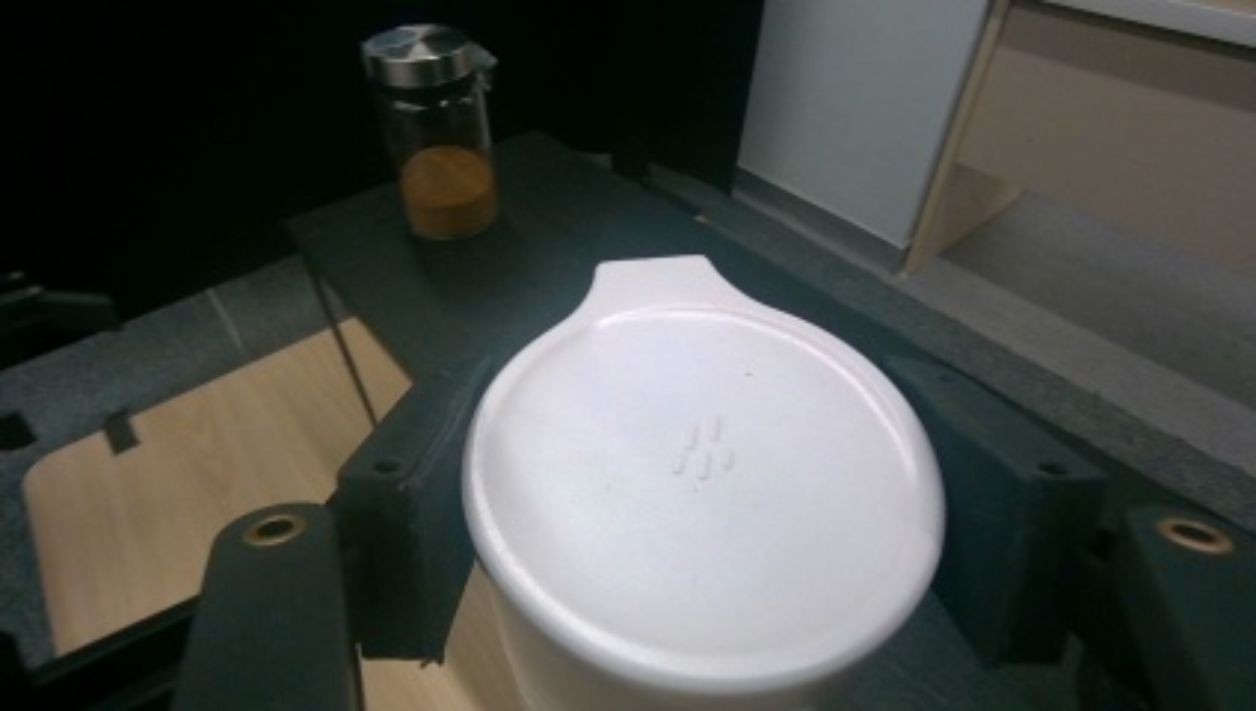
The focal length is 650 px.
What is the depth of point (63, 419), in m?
1.45
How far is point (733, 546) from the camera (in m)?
0.07
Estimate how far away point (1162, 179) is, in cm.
128.5
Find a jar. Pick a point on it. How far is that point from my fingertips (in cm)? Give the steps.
Where the fingertips would meet: at (677, 392), depth ≈ 11.2 cm
Jar: at (431, 66), depth ≈ 31.4 cm
Forward = object depth - fingertip depth = 31.4 - 11.2 = 20.2 cm
Right of the fingertips ≈ -10.5 cm
Down from the fingertips ≈ -14.8 cm
Straight-line distance = sqrt(forward^2 + right^2 + down^2) = sqrt(20.2^2 + (-10.5)^2 + (-14.8)^2) = 27.2 cm
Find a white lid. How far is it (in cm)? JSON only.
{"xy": [703, 487], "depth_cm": 8.1}
